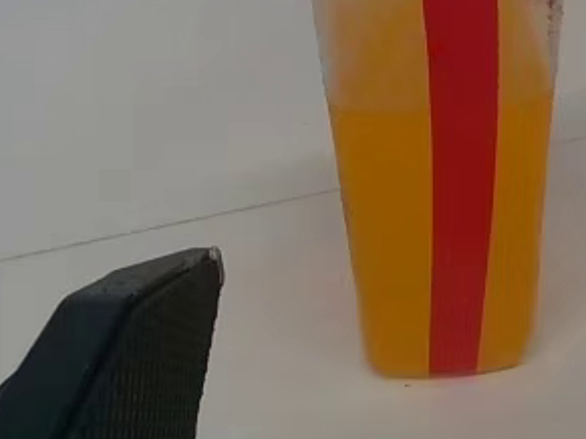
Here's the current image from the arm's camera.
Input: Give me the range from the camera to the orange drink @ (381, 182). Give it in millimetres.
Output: Roughly 151 mm.
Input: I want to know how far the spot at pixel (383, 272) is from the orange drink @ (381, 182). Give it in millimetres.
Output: Roughly 23 mm.
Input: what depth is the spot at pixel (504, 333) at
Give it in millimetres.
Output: Roughly 177 mm.
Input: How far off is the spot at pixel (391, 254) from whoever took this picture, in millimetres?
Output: Roughly 162 mm.
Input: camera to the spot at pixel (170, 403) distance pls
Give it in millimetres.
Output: Roughly 87 mm.
